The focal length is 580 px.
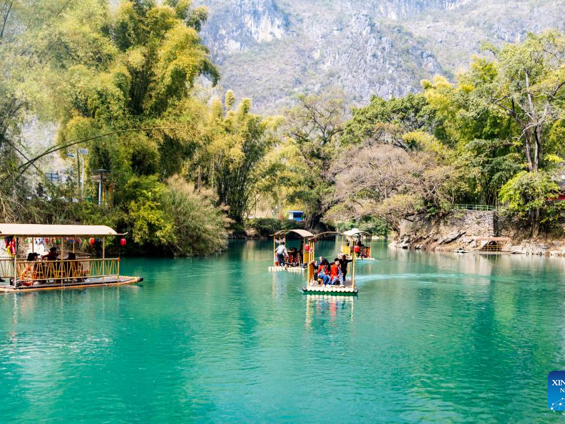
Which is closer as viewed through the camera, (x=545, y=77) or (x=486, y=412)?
(x=486, y=412)

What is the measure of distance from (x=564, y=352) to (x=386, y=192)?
40652 millimetres

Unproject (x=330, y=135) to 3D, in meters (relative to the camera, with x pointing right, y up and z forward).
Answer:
(5.54, 8.97, 67.50)

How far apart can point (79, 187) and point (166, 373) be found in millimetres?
25593

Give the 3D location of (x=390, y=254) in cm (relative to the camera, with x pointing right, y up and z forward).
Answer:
(914, -357, 4908)

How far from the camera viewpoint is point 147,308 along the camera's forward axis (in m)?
19.5

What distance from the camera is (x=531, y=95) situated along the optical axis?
4892cm

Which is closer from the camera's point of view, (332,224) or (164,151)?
(164,151)

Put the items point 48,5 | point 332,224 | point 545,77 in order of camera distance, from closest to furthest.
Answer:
point 48,5, point 545,77, point 332,224

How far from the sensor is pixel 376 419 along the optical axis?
9.92m

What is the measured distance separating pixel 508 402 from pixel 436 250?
44.7 metres

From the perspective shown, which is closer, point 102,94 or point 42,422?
point 42,422

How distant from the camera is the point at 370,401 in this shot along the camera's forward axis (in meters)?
10.8

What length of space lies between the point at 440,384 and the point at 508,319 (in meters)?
8.30

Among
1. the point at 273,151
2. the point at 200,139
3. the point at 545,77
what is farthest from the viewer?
the point at 273,151

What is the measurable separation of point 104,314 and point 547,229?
145 feet

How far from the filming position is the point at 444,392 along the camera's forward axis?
37.2 ft

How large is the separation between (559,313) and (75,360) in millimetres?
16038

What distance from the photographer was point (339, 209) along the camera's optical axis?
185 feet

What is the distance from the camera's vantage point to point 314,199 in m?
66.1

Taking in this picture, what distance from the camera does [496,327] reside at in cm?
1780

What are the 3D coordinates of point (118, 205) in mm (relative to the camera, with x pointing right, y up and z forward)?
(-10412, 401, 36207)

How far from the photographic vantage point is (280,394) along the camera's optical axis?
11.0 metres
